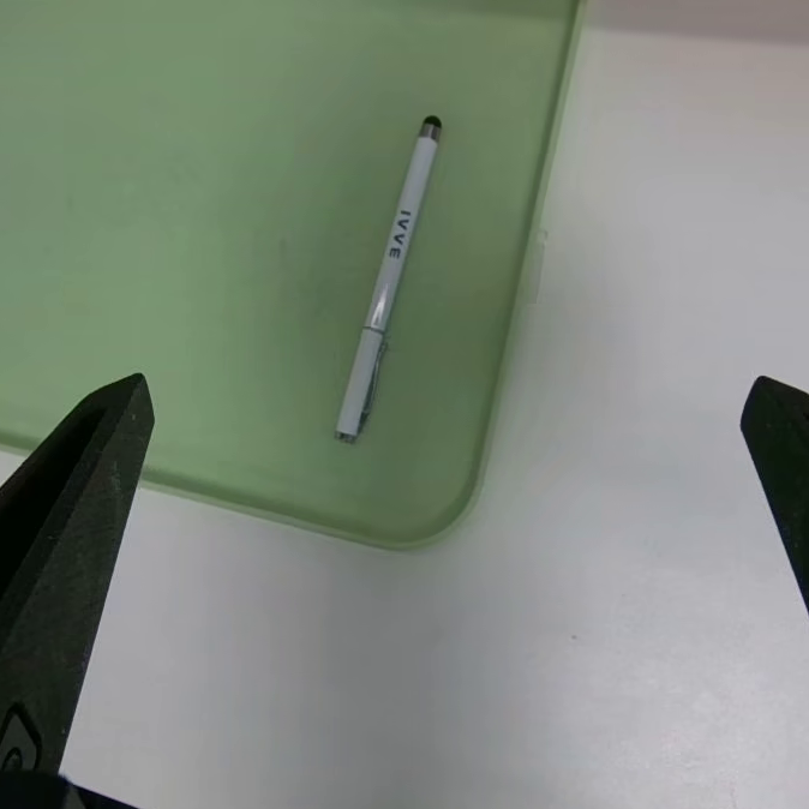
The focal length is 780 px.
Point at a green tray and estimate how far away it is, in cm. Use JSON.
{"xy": [82, 217], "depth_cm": 36.6}
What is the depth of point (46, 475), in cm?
9.5
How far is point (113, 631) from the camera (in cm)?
35.3
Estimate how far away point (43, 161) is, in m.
0.37
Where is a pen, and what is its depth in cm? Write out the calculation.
Pixel: (389, 281)
Edges: (346, 441), (434, 118)
Size in pixels = √((434 - 346)² + (441 - 118)²) = 335 px
True size ≈ 13.9 cm
Distance from the camera = focal length × true size / size in pixels = 780 × 13.9 / 335 = 32.4 cm
